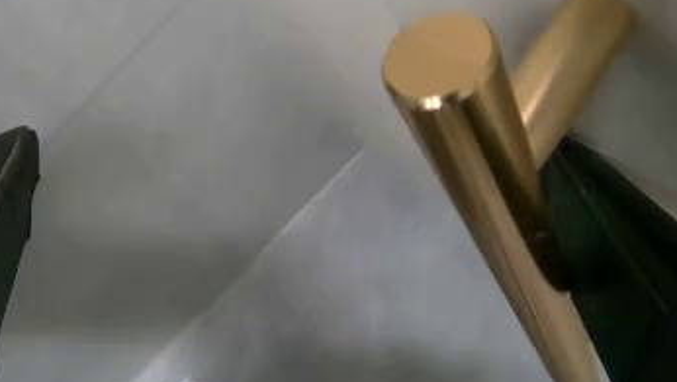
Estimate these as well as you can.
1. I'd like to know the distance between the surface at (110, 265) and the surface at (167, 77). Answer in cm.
Approx. 27.7 centimetres
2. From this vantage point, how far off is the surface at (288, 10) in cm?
Approx. 57.7 centimetres
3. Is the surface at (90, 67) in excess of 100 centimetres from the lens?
No
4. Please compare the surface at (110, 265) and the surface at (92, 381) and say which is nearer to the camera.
The surface at (110, 265)
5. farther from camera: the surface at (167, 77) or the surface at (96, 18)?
The surface at (167, 77)
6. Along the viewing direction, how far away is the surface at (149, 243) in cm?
Approx. 78.5 centimetres
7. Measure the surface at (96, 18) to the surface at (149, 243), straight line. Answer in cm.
Approx. 34.0 centimetres
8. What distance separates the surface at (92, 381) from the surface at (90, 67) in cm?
Approx. 51.9 centimetres
